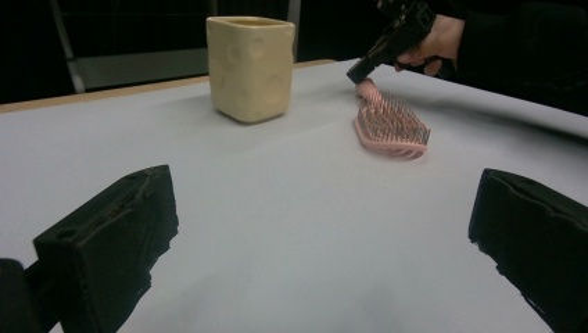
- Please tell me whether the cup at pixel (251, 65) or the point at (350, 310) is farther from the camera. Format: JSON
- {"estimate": "cup at pixel (251, 65)"}
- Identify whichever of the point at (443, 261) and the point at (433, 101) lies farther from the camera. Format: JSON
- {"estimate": "point at (433, 101)"}
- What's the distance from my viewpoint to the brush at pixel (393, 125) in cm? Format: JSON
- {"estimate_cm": 34.2}
